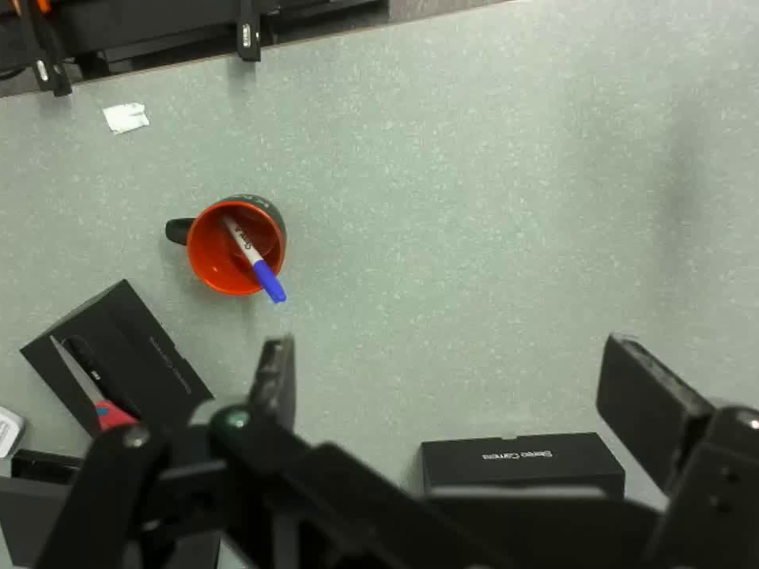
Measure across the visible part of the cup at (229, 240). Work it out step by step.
Physical size ≈ 9.3 cm
Edge pixels: (215, 203), (250, 293)
Apparent size = √((250 − 215)² + (293 − 203)²) = 97 px
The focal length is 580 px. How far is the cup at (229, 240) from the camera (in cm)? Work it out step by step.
Distance = focal length × physical size / apparent size = 580 × 9.3 / 97 = 55.6 cm
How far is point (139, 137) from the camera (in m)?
0.581
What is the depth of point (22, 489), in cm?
65.6
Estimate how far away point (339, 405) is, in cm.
67.1
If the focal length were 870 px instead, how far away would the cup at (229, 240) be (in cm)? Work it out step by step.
Distance = focal length × physical size / apparent size = 870 × 9.3 / 97 = 83.4 cm
